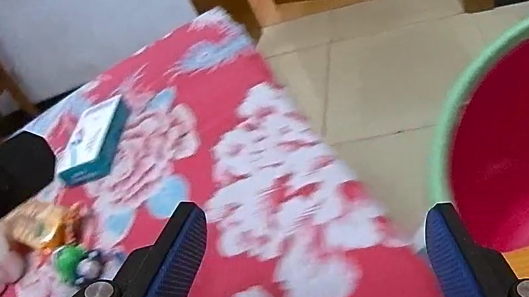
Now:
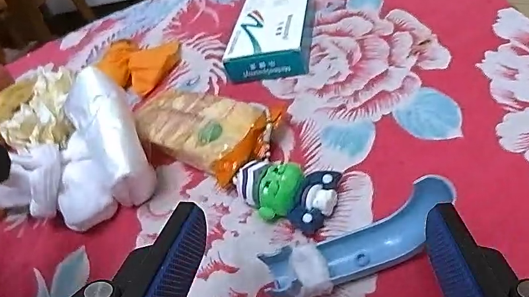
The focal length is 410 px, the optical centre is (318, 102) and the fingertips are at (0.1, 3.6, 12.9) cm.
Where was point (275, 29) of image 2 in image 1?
[87, 143]
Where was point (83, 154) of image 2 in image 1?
out of view
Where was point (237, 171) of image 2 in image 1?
[51, 254]
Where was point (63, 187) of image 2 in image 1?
out of view
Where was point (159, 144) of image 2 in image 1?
[18, 240]
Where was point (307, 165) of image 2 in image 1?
[94, 245]
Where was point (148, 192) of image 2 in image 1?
[18, 272]
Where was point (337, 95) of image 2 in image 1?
[120, 190]
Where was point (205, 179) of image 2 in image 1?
[47, 260]
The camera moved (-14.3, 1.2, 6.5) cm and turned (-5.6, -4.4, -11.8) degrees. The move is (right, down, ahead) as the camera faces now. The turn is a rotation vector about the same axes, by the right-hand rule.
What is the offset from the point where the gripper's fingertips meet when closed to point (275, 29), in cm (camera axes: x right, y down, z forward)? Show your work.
Same point in image 1: (87, 143)
Lens distortion: too large to triangulate
Estimated depth ≈ 25.3 cm
Right of the camera = (x - centre x) · depth / focal length = (275 - 318) · 25.3 / 410 = -2.7 cm
Down from the camera = (y - centre y) · depth / focal length = (29 - 102) · 25.3 / 410 = -4.5 cm
Offset = (right, down, depth) - fingertips = (-2.7, -4.5, 25.3) - (0.1, 3.6, 12.9) = (-2.8, -8.1, 12.4) cm
Between the fingers? no
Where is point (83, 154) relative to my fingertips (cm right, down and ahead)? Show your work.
Same point in image 1: out of view, so can't triangulate
Estimated depth ≈ 18.6 cm
Right of the camera ≈ -12.2 cm
Down from the camera ≈ 2.7 cm
Offset = (right, down, depth) - fingertips = (-12.2, 2.7, 18.6) - (0.1, 3.6, 12.9) = (-12.3, -0.9, 5.7) cm
Between the fingers? no
